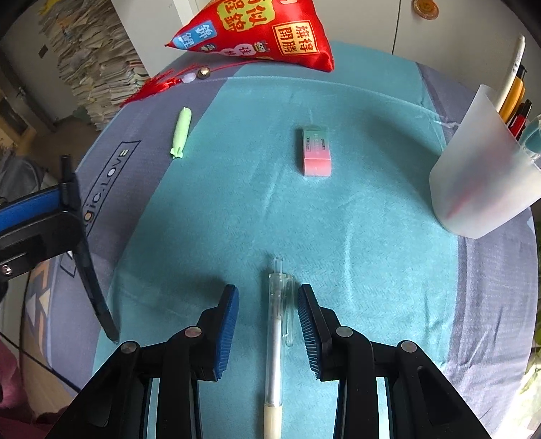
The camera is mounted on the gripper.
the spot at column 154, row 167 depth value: 183 mm
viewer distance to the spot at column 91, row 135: 1178 mm
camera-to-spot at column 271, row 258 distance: 135 mm
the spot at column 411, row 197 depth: 142 mm
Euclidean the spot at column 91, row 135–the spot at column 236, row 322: 1851 mm
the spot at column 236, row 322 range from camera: 120 mm
